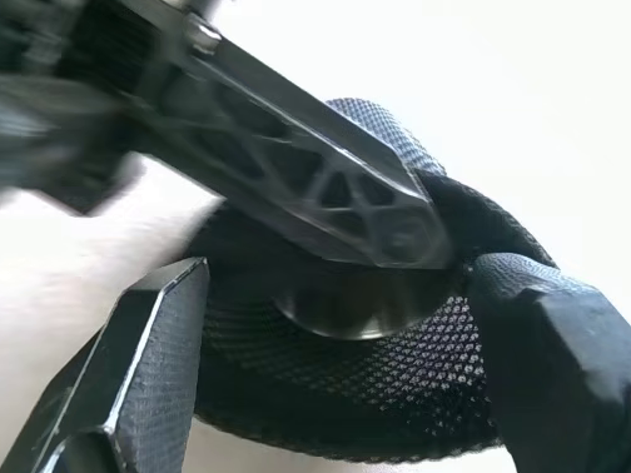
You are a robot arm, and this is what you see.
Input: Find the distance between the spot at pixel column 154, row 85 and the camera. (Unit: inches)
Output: Close to 3.4 in.
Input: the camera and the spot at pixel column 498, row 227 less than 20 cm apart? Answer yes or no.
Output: yes
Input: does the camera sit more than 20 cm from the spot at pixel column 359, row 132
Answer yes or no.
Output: no
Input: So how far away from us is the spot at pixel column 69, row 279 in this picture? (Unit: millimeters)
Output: 175 mm from the camera.
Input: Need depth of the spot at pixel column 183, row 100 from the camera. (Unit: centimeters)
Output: 8.8 cm from the camera.
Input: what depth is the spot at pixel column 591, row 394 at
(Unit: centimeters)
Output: Maybe 5.6 cm.
